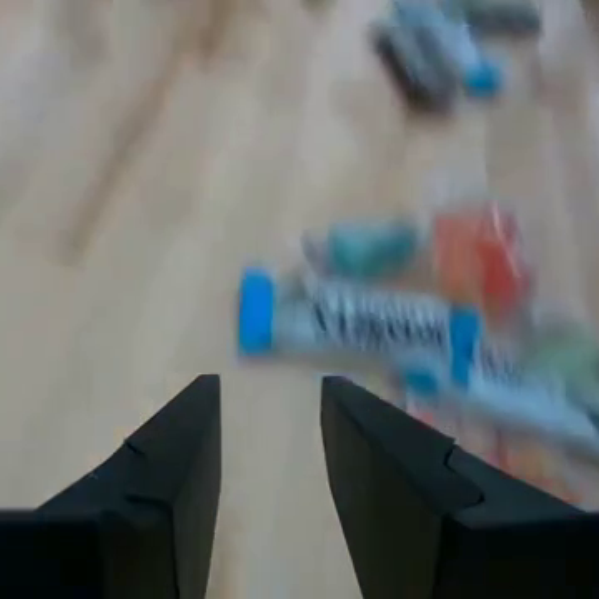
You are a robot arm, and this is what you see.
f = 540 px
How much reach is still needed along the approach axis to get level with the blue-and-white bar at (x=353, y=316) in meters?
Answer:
approximately 0.092 metres
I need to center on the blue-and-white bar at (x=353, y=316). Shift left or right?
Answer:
right
